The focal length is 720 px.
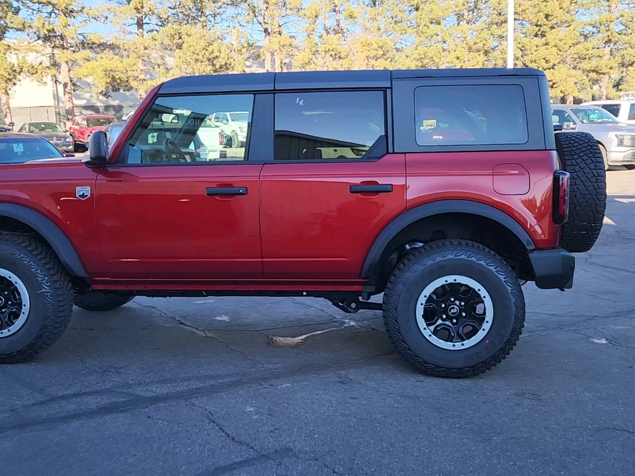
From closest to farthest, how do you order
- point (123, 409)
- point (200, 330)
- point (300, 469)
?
point (300, 469) < point (123, 409) < point (200, 330)

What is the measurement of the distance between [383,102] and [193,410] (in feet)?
7.56

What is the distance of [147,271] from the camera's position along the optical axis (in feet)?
16.2

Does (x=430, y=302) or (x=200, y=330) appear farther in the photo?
(x=200, y=330)

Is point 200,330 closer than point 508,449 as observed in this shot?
No

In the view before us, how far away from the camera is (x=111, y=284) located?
506cm

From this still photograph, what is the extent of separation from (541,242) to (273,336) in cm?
221

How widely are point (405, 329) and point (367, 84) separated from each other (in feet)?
5.35

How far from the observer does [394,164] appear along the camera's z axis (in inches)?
183

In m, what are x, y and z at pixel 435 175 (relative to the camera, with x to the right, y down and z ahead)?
(0.75, -0.40, 4.59)

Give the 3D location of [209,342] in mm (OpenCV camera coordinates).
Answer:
(-834, 804, 5545)

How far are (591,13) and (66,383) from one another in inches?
1563

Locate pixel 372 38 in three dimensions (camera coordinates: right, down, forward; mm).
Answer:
(2663, -9622, 34785)

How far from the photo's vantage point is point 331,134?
479 centimetres

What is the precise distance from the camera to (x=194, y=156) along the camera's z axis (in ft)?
16.0

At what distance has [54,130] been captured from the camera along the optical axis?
28455mm

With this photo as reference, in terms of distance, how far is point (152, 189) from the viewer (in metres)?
4.79

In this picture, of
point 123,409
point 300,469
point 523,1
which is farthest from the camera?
point 523,1

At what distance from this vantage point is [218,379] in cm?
471

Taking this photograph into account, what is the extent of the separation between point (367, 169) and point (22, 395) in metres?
2.58

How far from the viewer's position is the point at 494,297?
458 cm

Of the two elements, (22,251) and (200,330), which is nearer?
(22,251)

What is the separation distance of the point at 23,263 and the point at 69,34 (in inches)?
1262
